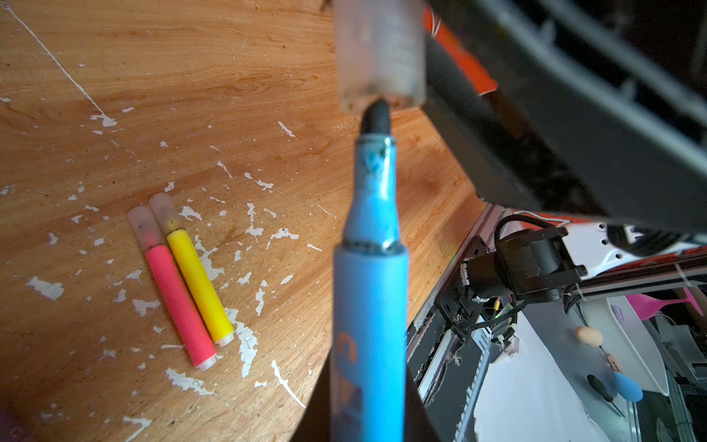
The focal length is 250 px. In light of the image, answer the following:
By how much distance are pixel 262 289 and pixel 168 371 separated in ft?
0.281

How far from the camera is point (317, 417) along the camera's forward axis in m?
0.066

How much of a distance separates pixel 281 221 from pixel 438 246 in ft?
0.860

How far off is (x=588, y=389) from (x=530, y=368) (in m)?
0.201

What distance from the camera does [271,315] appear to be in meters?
0.237

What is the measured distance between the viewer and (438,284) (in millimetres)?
383

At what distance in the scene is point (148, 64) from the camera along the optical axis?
10.57 inches

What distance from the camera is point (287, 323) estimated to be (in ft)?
0.795

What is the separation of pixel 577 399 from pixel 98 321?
704mm

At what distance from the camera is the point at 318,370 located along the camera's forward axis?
0.788 ft

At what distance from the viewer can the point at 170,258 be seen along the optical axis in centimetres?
20.4

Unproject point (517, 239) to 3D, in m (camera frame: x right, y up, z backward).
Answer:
(0.206, -0.033, -0.324)

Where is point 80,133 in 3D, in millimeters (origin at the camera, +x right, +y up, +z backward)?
(-240, 63, -212)

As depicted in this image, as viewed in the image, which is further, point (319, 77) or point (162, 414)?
point (319, 77)

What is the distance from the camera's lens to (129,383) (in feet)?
0.565

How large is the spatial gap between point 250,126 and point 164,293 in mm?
196

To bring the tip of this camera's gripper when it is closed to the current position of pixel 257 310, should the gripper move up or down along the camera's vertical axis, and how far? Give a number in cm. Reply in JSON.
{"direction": "down", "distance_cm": 3.5}

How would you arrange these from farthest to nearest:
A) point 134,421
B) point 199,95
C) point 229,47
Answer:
point 229,47, point 199,95, point 134,421

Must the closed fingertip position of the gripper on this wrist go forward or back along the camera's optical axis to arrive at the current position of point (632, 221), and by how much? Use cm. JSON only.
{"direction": "back", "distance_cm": 4.2}

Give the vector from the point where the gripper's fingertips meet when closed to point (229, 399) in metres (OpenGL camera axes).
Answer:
(-0.103, -0.088, -0.103)

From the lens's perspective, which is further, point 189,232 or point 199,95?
point 199,95

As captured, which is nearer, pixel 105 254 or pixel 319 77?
pixel 105 254

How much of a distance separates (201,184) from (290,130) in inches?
5.35

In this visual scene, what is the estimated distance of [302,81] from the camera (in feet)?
1.286

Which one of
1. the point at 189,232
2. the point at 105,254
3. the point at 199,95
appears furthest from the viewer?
the point at 199,95

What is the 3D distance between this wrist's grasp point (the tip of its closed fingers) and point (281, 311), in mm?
173

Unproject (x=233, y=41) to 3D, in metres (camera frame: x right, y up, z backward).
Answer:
(-0.177, 0.223, -0.346)
